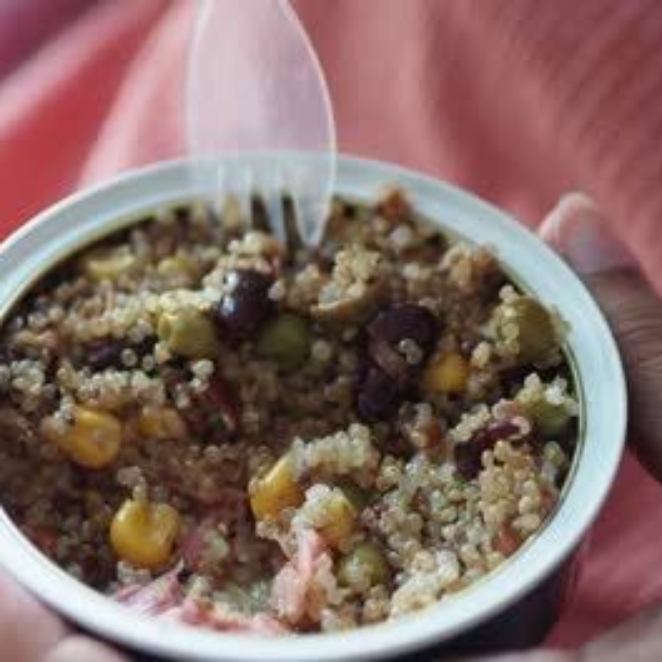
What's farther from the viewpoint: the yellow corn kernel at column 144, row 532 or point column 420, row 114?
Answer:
I think point column 420, row 114.
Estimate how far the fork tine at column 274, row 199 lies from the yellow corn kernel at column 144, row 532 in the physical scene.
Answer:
I get 5.4 centimeters.
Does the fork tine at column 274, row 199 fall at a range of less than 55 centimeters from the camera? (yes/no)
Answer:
yes
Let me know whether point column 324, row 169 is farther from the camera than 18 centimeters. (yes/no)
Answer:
yes
